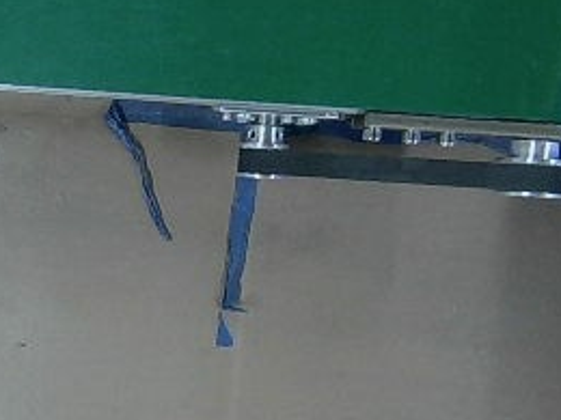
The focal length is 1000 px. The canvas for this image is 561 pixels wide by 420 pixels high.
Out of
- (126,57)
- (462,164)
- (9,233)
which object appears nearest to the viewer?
(126,57)

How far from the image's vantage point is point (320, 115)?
0.386 metres

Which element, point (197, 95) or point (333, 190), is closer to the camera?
point (197, 95)

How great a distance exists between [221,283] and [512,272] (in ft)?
0.427

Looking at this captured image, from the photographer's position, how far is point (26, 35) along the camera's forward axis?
0.369 m

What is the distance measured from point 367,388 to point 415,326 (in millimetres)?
35

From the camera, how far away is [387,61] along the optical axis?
1.265 ft

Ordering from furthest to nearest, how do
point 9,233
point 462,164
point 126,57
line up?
point 9,233
point 462,164
point 126,57

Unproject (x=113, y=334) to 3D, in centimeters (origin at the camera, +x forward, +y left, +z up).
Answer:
(44.8, 7.5, -5.6)

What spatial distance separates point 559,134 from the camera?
1.284ft

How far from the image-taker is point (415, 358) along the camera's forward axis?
18.35 inches

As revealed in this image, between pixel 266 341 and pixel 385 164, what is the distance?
105mm

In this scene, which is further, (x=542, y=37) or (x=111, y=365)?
(x=111, y=365)

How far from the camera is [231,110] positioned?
38.4 cm

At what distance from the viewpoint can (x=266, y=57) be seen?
0.380 m

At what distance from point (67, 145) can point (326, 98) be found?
4.95 inches

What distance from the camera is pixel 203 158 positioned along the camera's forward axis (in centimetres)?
45.0

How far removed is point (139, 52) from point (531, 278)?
210mm

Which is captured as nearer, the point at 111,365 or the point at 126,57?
the point at 126,57

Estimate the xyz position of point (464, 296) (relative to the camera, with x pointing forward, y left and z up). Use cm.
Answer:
(46.7, -8.2, -3.9)

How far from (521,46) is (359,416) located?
17.8 cm

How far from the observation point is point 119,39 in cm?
37.3

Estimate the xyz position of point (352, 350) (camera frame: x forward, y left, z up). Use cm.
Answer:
(46.2, -3.3, -6.4)
